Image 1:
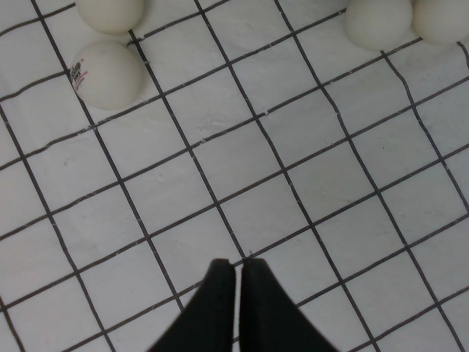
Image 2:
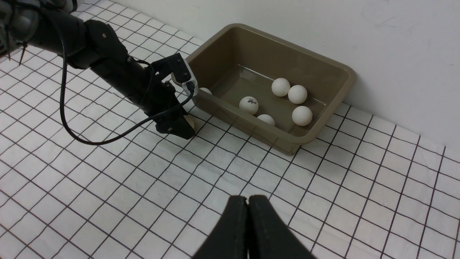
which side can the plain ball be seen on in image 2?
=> right
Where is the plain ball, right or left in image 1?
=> left
